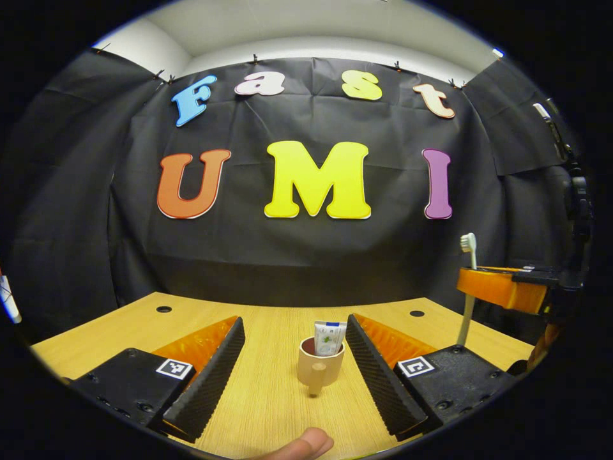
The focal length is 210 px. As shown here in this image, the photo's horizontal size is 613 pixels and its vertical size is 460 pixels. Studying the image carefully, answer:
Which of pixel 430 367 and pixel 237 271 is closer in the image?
pixel 430 367

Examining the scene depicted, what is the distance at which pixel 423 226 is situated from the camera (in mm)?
648

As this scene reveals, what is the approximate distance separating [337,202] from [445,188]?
446 mm

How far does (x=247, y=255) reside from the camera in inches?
24.25

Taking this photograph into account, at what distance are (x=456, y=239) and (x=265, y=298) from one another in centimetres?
74.2

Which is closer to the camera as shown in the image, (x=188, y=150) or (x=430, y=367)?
(x=430, y=367)

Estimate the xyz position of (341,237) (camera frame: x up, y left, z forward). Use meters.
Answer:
(-0.026, -0.111, 0.632)

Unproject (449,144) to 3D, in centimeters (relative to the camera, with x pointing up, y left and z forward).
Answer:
(43.0, -63.1, 65.4)

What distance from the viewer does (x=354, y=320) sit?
0.133 m

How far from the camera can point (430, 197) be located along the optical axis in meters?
0.641

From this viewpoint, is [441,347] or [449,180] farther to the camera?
[449,180]

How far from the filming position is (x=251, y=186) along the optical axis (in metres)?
0.638

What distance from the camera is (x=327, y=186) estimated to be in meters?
0.639

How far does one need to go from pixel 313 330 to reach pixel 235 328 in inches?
17.08

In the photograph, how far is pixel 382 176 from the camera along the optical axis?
0.647 meters

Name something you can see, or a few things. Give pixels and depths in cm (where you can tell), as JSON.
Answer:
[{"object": "cup", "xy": [319, 368], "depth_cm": 23.4}, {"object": "desk", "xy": [268, 409]}, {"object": "brush", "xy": [465, 321]}, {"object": "toothpaste", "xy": [330, 338], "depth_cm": 25.7}]

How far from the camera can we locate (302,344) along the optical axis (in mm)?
277

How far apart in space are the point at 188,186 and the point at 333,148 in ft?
1.740
